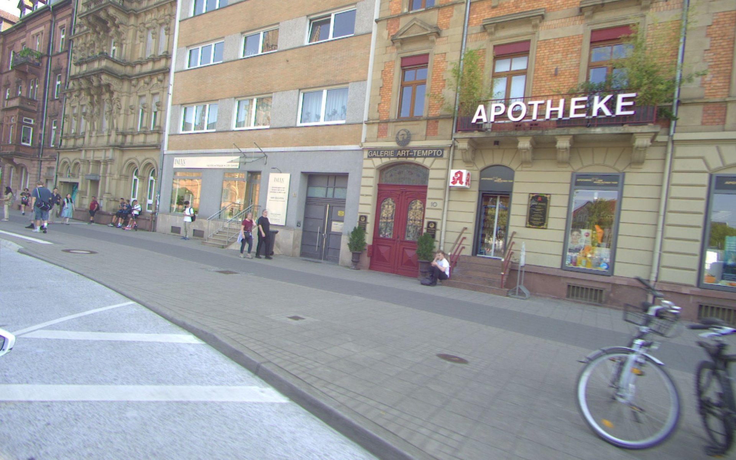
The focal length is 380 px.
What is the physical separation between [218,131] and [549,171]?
15.7 m

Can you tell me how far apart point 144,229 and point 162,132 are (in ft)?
18.1

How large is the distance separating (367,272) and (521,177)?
595 centimetres

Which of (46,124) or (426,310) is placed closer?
(426,310)

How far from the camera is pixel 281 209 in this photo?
16706mm

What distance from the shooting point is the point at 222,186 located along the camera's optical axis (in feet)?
62.0

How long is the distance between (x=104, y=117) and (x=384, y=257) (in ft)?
71.8

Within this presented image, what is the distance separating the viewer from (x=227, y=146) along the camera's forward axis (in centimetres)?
1877

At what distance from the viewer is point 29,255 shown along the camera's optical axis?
898 centimetres

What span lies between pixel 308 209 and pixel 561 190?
33.0ft

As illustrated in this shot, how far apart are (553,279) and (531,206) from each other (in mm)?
2152

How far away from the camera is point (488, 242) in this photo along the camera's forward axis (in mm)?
14943

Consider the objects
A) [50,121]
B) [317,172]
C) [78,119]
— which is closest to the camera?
[317,172]

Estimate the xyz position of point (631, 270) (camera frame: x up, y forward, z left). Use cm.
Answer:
(-78, 1015, -702)

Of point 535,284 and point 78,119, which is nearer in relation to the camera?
point 535,284

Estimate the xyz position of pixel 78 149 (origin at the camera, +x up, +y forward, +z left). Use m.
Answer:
(5.99, 25.93, 19.95)

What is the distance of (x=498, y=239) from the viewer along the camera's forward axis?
14826 mm

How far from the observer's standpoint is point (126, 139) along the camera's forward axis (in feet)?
77.6

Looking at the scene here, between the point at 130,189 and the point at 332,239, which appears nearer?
the point at 332,239

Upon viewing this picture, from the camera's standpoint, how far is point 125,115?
2382 centimetres

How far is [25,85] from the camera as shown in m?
31.7

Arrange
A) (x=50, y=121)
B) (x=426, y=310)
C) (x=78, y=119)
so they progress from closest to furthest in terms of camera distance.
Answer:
1. (x=426, y=310)
2. (x=78, y=119)
3. (x=50, y=121)

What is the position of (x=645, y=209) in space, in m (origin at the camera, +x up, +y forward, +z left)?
(0.80, 10.03, -7.32)
